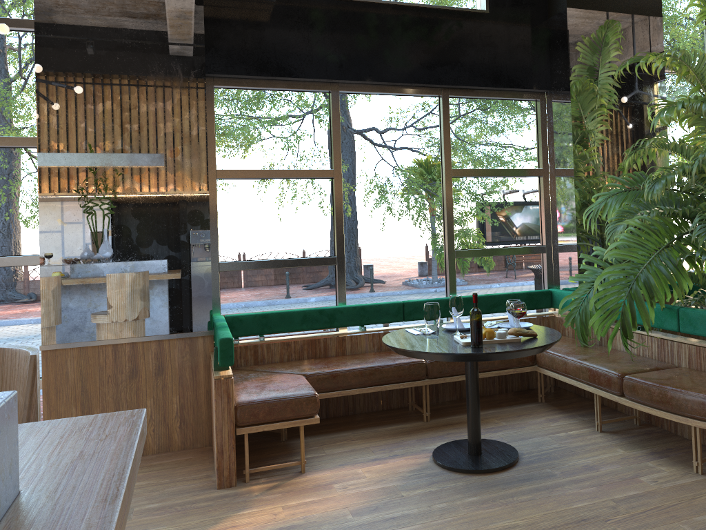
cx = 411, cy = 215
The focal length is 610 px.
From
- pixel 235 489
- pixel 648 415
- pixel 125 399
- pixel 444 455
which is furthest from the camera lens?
pixel 648 415

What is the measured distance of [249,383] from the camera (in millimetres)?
3937

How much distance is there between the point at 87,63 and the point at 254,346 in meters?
2.25

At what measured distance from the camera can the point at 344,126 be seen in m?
5.02

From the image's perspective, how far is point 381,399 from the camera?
484 cm

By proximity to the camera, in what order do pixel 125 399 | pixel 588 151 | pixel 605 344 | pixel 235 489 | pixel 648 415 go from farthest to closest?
pixel 588 151 → pixel 605 344 → pixel 648 415 → pixel 125 399 → pixel 235 489

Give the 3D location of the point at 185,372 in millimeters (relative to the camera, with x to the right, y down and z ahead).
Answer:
(-1525, 1054, 4130)

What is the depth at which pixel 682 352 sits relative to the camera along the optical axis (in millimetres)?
3977

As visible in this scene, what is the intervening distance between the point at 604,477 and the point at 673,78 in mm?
4272

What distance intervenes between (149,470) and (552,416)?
2.76 meters

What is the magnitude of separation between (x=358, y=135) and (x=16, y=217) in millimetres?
2523

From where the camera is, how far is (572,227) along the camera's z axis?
5.27 meters

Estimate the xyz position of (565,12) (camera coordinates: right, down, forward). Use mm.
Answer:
(1325, -1755, 5291)

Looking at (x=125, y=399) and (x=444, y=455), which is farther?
(x=125, y=399)

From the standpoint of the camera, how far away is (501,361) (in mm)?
4660

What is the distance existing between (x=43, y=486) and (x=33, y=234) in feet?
12.8

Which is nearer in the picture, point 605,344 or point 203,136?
point 203,136

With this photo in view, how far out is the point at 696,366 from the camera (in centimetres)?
388

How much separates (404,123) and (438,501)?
9.97 feet

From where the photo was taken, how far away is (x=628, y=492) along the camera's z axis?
10.5 ft

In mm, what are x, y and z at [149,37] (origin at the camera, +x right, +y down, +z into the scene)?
(-1765, -1202, 4128)

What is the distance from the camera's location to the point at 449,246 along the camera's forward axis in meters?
5.23

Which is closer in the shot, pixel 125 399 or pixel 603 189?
pixel 125 399
